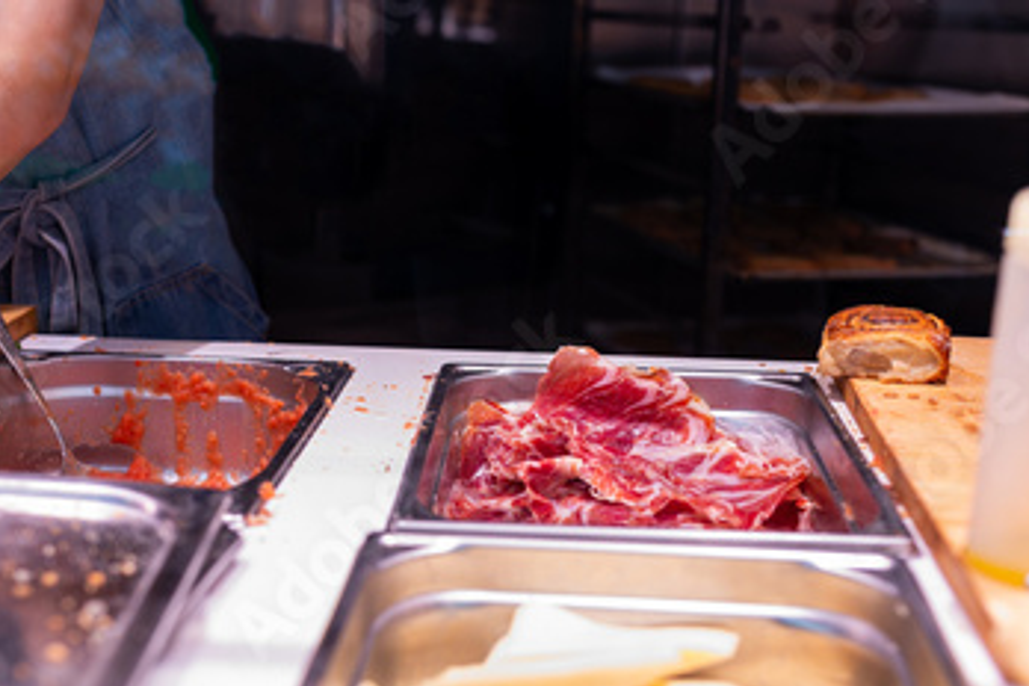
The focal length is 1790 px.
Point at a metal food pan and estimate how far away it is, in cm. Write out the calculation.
Position in the image: (734, 409)
Endpoints: (415, 445), (870, 468)
Span in pixels = sqrt((870 - 415)**2 + (468 - 445)**2) = 456 px
Physical span ~ 24.5 cm
Distance = focal length * physical span / span in pixels = 1790 * 24.5 / 456 = 96.2 cm
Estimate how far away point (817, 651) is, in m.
0.754
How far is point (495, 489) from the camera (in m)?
0.897
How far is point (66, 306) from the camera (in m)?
1.211
